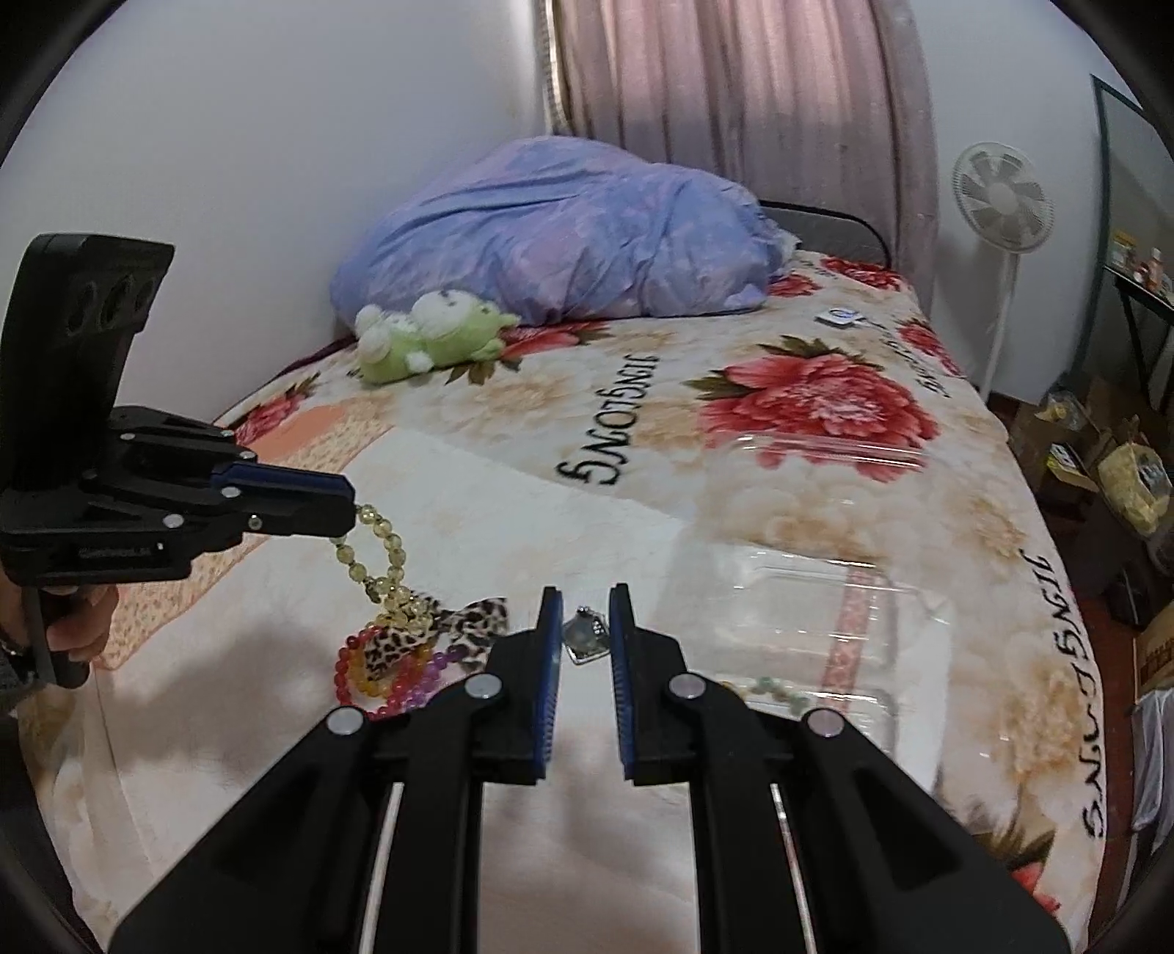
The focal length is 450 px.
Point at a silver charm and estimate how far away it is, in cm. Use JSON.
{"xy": [585, 634], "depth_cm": 12.3}
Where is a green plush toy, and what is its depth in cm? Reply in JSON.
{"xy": [450, 329], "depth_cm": 55.9}
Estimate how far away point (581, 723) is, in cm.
21.6
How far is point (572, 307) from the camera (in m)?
0.688
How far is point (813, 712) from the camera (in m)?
0.066
